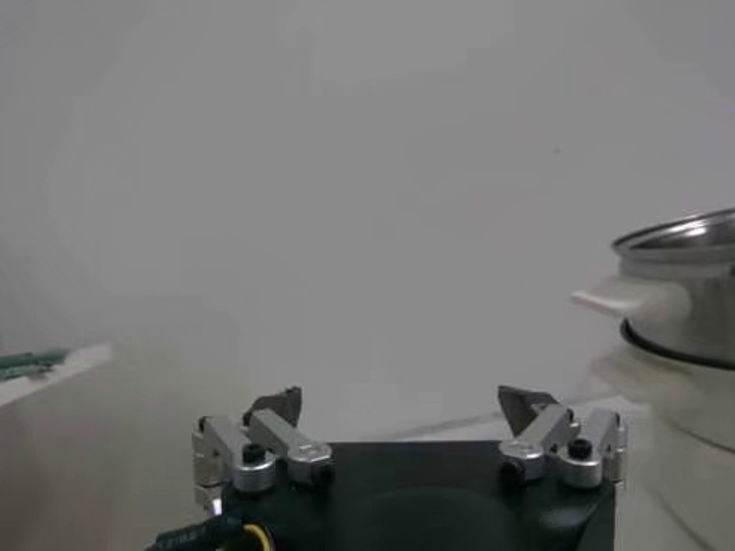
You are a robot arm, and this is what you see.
Prompt: How far does the spot at column 392, row 199 sit from the spot at column 276, row 38, in mm?
Response: 248

Prompt: Taking depth into account, what's the distance between the spot at column 116, row 23 and the spot at column 672, row 461, in mm?
Response: 755

Prompt: In the actual world, the spot at column 199, row 321 is how far from the spot at column 491, row 402, in mm?
Response: 404

Prompt: How far away from the viewer does the spot at column 491, row 402 sit, in mm?
Response: 650

Prompt: Tell me how far into the scene the spot at column 681, row 51 sits, measured from the camera. I need it in mm.
Response: 594

Prompt: the depth at the spot at column 116, row 23, in mm?
Response: 622

Prompt: Estimate the camera's range to the spot at column 276, row 38. I need it in mm.
Response: 616

